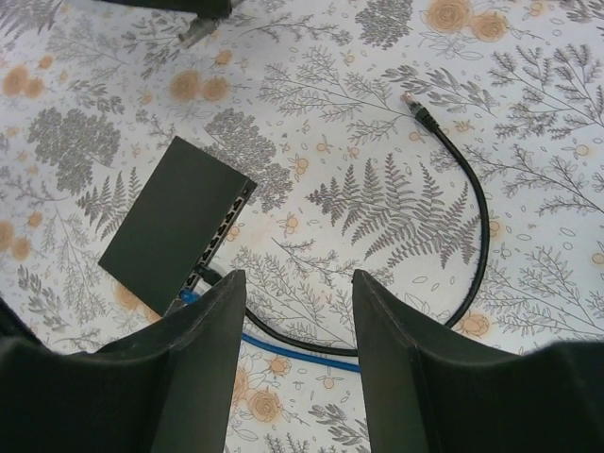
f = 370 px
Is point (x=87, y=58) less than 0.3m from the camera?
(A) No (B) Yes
(A) No
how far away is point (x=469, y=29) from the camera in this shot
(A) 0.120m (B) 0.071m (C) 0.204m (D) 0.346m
(D) 0.346m
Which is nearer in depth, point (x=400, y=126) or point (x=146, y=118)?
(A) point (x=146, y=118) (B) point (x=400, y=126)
(B) point (x=400, y=126)
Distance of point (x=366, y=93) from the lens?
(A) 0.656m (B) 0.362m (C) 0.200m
(B) 0.362m
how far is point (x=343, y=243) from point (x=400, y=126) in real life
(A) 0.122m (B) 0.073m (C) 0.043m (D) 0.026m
(A) 0.122m
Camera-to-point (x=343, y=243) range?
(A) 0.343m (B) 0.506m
(A) 0.343m
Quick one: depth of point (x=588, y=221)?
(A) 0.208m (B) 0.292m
(B) 0.292m
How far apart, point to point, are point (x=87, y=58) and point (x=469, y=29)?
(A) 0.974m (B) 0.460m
(B) 0.460m
